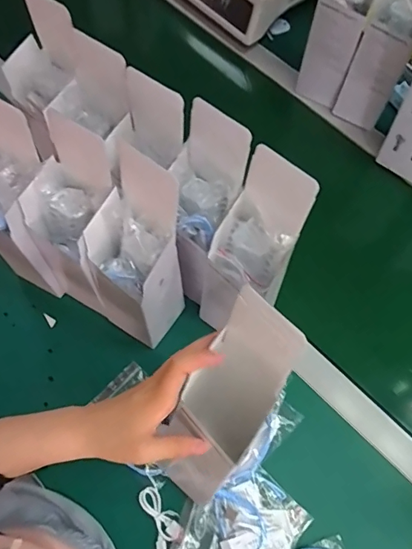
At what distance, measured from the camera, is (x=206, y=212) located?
1.461ft

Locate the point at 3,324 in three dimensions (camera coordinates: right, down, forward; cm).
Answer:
(-25.5, 6.5, 58.3)

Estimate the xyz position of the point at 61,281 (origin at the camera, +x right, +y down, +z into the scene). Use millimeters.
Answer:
(-183, 11, 585)

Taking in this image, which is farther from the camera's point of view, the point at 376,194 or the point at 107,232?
the point at 376,194

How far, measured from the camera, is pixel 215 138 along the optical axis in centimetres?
45.8

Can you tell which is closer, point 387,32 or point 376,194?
point 387,32

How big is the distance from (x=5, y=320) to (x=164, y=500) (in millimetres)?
298

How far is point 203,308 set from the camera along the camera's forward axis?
1.858 ft

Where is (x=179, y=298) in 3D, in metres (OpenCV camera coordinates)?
(-0.031, 0.031, 0.550)

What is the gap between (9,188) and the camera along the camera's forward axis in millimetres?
455

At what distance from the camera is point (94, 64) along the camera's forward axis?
0.47m

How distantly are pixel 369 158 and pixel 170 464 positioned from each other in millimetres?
551

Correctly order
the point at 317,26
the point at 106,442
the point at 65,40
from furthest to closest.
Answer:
1. the point at 317,26
2. the point at 65,40
3. the point at 106,442

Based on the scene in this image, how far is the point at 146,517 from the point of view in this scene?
47.9cm

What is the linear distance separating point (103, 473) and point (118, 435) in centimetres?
17.4

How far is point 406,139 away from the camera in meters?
0.62

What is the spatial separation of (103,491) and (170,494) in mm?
73

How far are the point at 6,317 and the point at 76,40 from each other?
33.5 centimetres

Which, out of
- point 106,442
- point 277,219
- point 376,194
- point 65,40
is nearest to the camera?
point 106,442

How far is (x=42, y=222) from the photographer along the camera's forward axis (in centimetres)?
46.2

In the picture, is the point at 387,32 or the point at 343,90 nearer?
the point at 387,32

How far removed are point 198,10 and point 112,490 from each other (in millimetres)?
773

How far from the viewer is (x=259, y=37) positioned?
76.9 cm
